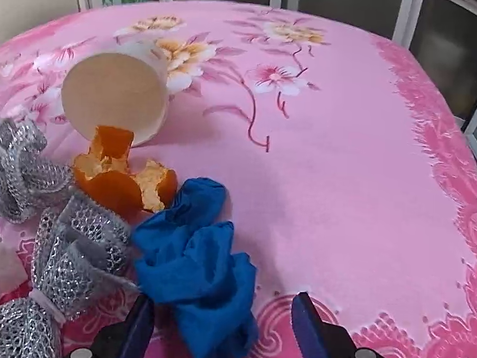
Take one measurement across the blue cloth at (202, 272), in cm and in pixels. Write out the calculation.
Actual size: about 4.4 cm
Opposite edges: (147, 294), (248, 256)
Size in the image = sqrt((248 - 147)^2 + (294 - 256)^2) = 108 px
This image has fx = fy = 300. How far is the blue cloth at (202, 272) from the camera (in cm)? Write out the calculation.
Distance from the camera = focal length * actual size / size in the image = 300 * 4.4 / 108 = 12.2 cm
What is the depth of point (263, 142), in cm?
20.3
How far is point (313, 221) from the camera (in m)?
0.163
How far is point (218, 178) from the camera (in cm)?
18.2
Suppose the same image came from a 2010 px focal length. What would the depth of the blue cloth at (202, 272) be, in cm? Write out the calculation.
Distance from the camera = focal length * actual size / size in the image = 2010 * 4.4 / 108 = 81.9 cm
